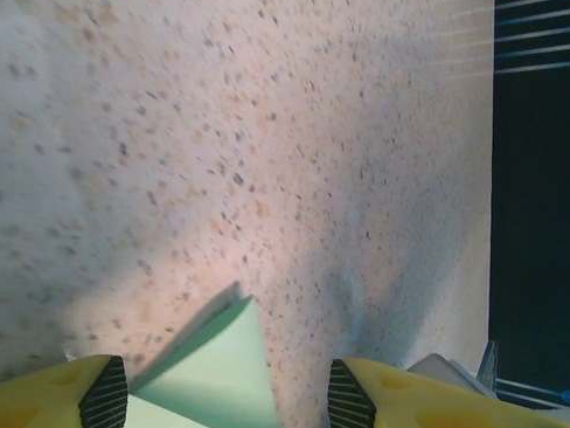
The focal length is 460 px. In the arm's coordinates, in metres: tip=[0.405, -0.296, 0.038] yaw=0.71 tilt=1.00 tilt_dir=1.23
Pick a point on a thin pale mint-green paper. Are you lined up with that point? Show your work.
Thin pale mint-green paper: pixel (201, 427)
Spot straight below the gripper: (135, 349)
Error right in the picture ≈ 0.026 m
Error up in the picture ≈ -0.030 m
Picture right, in the arm's axes = (cos(yaw), sin(yaw)) = (cos(0.71), sin(0.71)) = (0.758, 0.652)
Picture up, in the arm's axes = (-sin(yaw), cos(yaw)) = (-0.652, 0.758)
Move = error right × picture right + error up × picture up = 0.026 × (0.758, 0.652) + (-0.030) × (-0.652, 0.758) = (0.039, -0.006) m
Goal = tip + move = (0.405, -0.296) + (0.039, -0.006) = (0.444, -0.302) m
Distance to move = √(0.039² + (-0.006)²) = 0.039 m
Lined up (within 0.02 m)? 0.039 ≥ 0.02, so no
